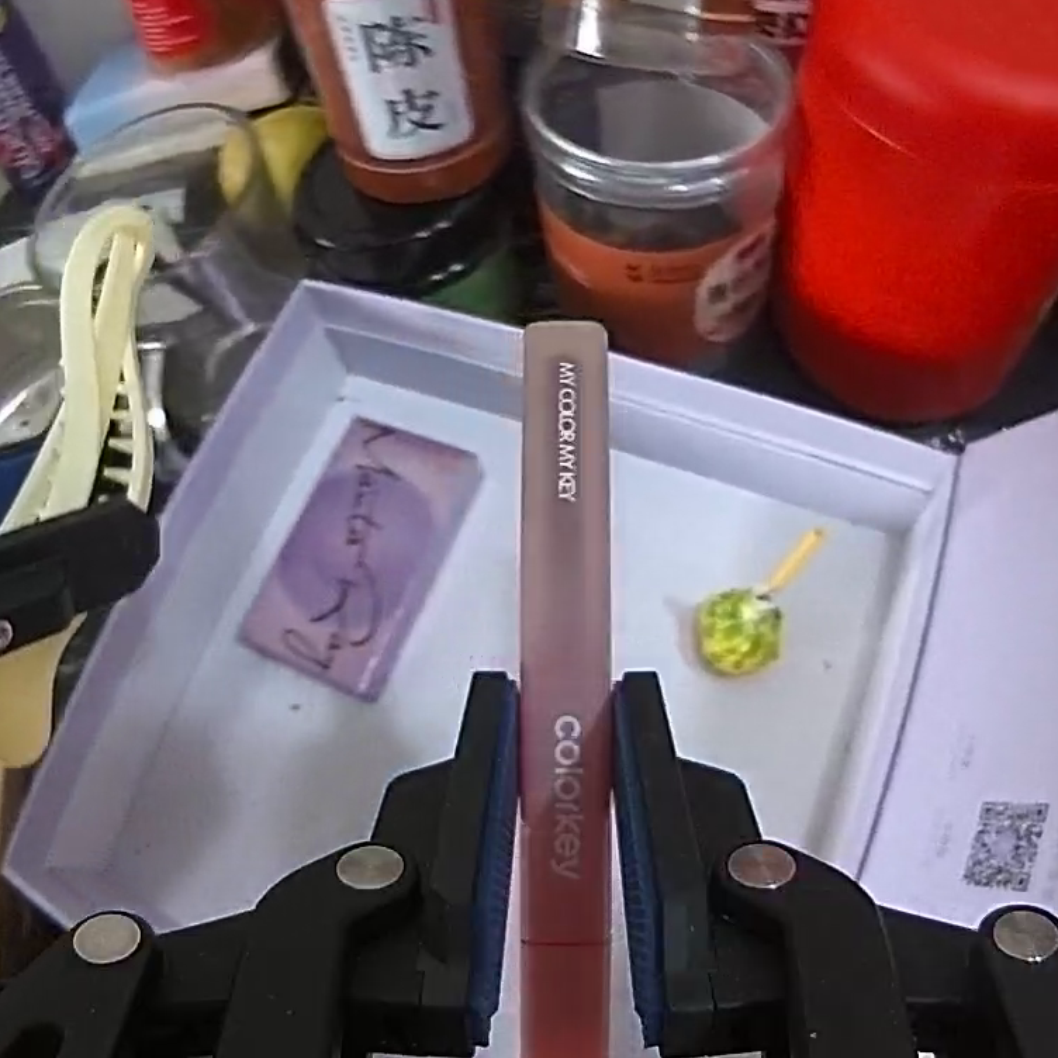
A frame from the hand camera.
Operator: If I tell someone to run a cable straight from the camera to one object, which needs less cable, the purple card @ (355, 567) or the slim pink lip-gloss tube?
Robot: the slim pink lip-gloss tube
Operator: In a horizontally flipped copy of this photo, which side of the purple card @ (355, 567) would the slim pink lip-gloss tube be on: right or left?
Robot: left
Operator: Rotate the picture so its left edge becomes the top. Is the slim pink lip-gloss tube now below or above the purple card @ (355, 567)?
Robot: below
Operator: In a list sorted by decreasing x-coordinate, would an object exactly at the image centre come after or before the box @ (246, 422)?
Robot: before
